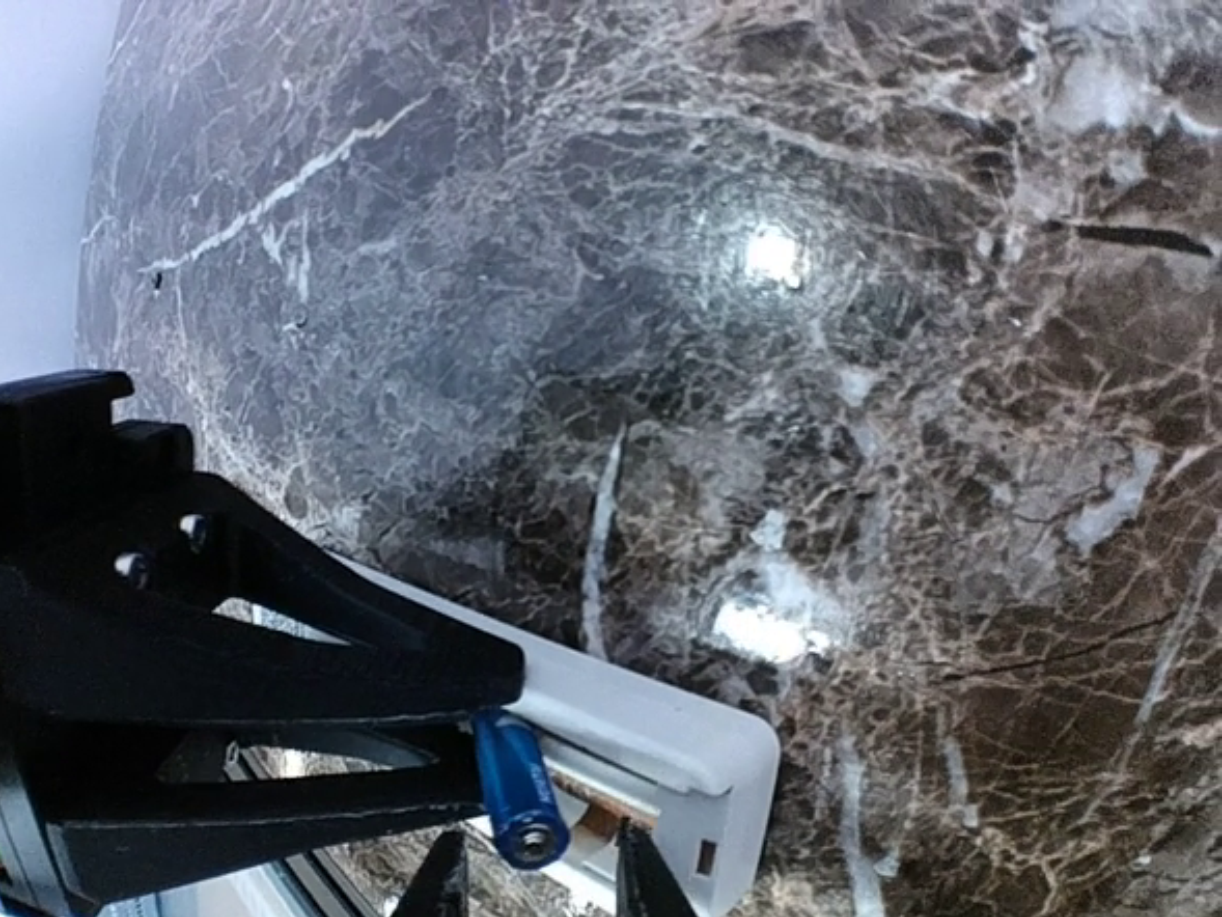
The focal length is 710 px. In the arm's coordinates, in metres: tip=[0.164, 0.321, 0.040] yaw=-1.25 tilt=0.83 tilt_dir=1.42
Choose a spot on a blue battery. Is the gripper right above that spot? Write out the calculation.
Blue battery: pixel (532, 839)
Going straight down, the gripper lands at: (541, 860)
Error right in the picture ~ -0.001 m
Error up in the picture ~ 0.003 m
Picture right, in the arm's axes = (cos(yaw), sin(yaw)) = (cos(-1.25), sin(-1.25)) = (0.315, -0.949)
Picture up, in the arm's axes = (-sin(yaw), cos(yaw)) = (0.949, 0.315)
Move = error right * picture right + error up * picture up = -0.001 * (0.315, -0.949) + 0.003 * (0.949, 0.315) = (0.003, 0.002) m
New position = tip + move = (0.164, 0.321) + (0.003, 0.002) = (0.167, 0.323) m
Length of the move = sqrt(0.003**2 + 0.002**2) = 0.004 m
Lined up (within 0.02 m)? 0.004 < 0.02, so yes
